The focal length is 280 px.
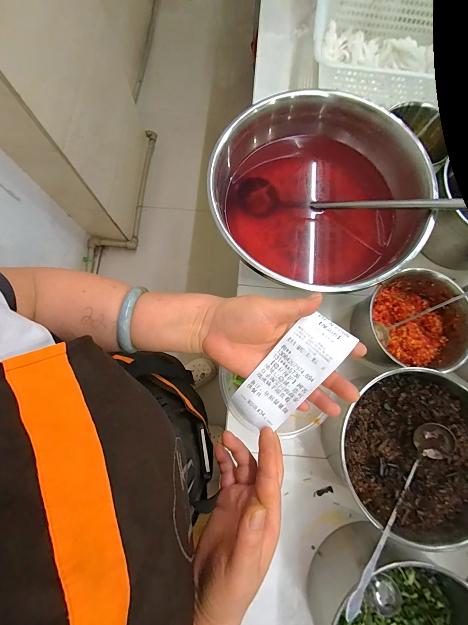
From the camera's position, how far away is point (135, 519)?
0.571ft

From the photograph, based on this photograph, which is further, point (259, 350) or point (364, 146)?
point (364, 146)

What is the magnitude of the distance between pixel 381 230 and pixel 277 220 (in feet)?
0.620

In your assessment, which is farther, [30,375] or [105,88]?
[105,88]

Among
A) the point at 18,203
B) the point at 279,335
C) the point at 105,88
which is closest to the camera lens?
the point at 279,335

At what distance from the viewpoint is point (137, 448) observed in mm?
199

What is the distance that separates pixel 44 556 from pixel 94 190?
3.890 ft

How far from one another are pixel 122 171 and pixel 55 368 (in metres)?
1.566

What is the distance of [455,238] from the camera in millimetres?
501

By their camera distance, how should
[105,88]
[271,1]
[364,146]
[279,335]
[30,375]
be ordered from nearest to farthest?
1. [30,375]
2. [279,335]
3. [364,146]
4. [271,1]
5. [105,88]

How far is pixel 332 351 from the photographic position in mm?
263

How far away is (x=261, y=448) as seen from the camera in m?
0.273

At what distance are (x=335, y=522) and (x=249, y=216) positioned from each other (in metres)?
0.555

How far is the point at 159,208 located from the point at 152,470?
4.899ft

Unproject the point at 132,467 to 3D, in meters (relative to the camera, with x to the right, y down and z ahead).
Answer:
(-0.068, 0.104, 0.188)

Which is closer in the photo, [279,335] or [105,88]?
[279,335]

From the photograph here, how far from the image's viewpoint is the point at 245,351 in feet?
0.911

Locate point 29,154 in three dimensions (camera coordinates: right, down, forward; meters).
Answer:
(-0.596, -0.458, 0.814)

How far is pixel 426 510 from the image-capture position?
0.377 metres

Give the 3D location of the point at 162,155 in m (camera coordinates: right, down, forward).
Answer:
(-0.382, -0.841, 1.498)

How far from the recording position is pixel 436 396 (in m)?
0.406

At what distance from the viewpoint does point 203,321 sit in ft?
0.918

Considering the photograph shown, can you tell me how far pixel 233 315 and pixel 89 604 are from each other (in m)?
0.200
